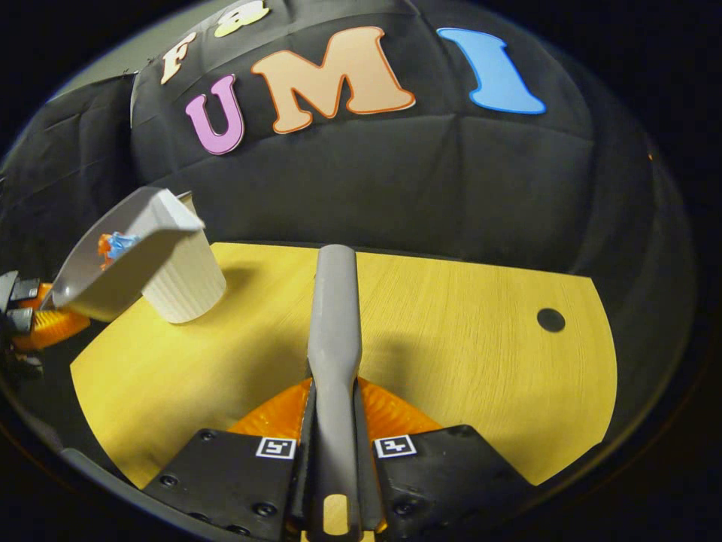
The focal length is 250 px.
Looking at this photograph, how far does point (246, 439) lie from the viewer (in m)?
0.06

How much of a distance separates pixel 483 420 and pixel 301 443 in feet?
0.80

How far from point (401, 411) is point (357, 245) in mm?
539

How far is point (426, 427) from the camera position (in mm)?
79

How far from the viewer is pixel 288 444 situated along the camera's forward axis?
2.40 inches

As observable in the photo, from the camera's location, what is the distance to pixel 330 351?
0.12m

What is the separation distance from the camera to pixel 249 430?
71 millimetres

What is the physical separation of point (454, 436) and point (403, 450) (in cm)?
2.0

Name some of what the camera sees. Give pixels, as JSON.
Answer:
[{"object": "dustpan", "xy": [116, 263]}, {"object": "yellow desktop", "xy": [454, 331]}, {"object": "bin", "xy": [187, 282]}, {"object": "grey broom", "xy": [334, 316]}]

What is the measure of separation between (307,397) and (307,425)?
0.083 feet

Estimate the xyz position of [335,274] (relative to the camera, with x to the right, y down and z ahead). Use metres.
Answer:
(-0.017, 0.003, 0.162)

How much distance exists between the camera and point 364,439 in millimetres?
73

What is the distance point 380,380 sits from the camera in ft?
0.89

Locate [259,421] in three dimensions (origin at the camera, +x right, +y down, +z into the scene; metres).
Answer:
(-0.042, 0.075, 0.079)

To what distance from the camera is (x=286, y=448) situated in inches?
2.31
